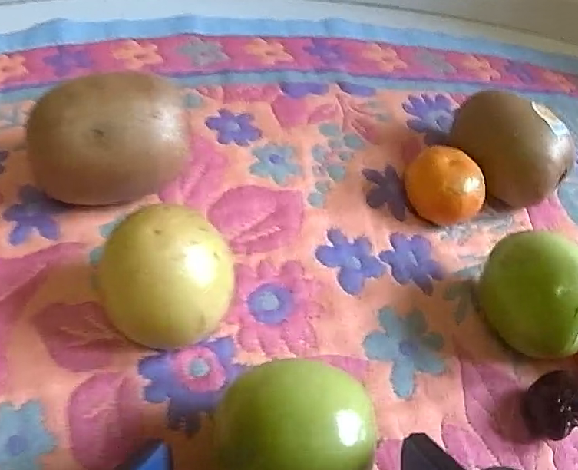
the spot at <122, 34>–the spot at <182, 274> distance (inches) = 8.2
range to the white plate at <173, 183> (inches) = No white plate in this image
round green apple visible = Yes
